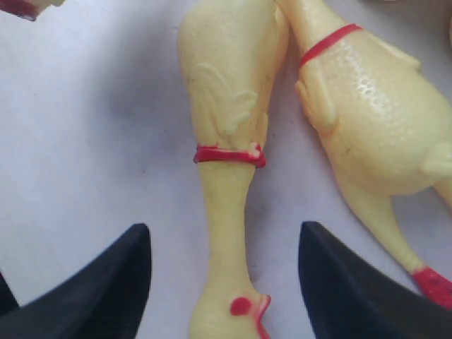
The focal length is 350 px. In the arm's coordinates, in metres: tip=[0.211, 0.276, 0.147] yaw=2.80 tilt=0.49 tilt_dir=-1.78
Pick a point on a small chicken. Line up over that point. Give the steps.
Small chicken: pixel (382, 120)
Where the gripper would land: (232, 224)
Gap right in the image ≈ 0.094 m
Gap up in the image ≈ 0.067 m
Image right, in the arm's axes = (cos(yaw), sin(yaw)) = (cos(2.80), sin(2.80)) = (-0.942, 0.335)
Image up, in the arm's axes = (-sin(yaw), cos(yaw)) = (-0.335, -0.942)
Move = gap right * image right + gap up * image up = 0.094 * (-0.942, 0.335) + 0.067 * (-0.335, -0.942) = (-0.111, -0.032) m
Target = tip + move = (0.211, 0.276) + (-0.111, -0.032) = (0.100, 0.244) m
Length of the move = sqrt((-0.111)^2 + (-0.032)^2) = 0.116 m
Lined up to begin with (within 0.02 m)? 0.116 >= 0.02, so no
